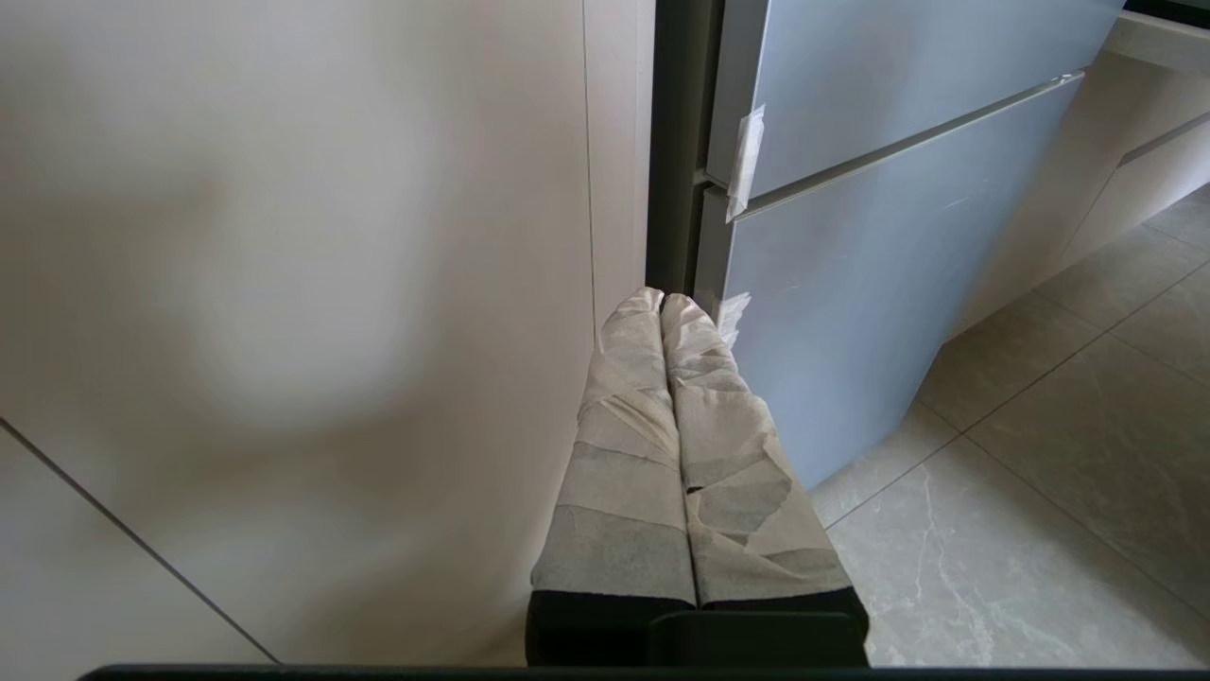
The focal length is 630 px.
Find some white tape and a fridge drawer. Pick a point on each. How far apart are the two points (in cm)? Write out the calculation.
White tape: pixel (753, 121), depth ~ 50.5 cm
Fridge drawer: pixel (863, 69), depth ~ 54.1 cm
Difference across the image ~ 11.9 cm
Depth difference = 54.1 - 50.5 = 3.6 cm
Total distance = sqrt(difference across the image**2 + depth difference**2) = sqrt(11.9**2 + 3.6**2) = 12.4 cm
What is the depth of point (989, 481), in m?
1.241
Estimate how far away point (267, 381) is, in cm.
51.4
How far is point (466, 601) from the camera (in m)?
0.923
